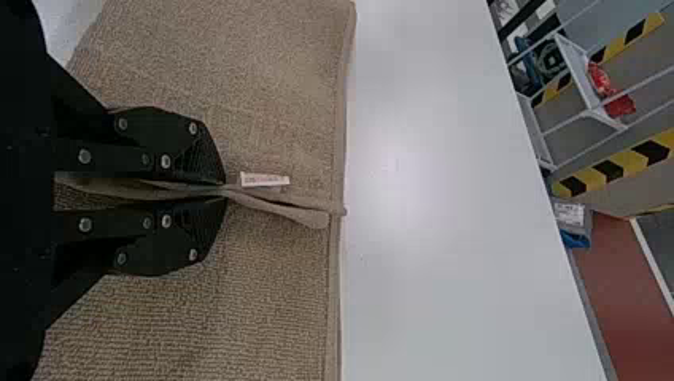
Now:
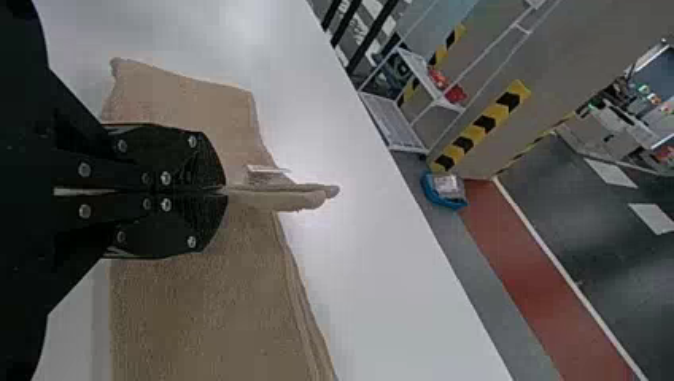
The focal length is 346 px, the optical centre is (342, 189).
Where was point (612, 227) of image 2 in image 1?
out of view
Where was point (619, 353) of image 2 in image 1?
out of view
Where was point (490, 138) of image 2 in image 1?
[649, 172]
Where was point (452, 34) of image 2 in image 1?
[640, 24]
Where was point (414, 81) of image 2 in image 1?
[561, 79]
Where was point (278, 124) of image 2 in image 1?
[387, 125]
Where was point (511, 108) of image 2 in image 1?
out of view
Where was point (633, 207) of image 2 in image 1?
out of view
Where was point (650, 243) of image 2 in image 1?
out of view
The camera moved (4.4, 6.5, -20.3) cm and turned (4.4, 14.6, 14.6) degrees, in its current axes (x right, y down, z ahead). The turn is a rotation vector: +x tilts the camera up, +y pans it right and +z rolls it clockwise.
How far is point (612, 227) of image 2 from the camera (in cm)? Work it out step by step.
Same point in image 1: out of view, so can't triangulate
Depth ~ 417.4 cm
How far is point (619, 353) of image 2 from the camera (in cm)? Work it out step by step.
Same point in image 1: out of view, so can't triangulate
Depth ~ 231.6 cm
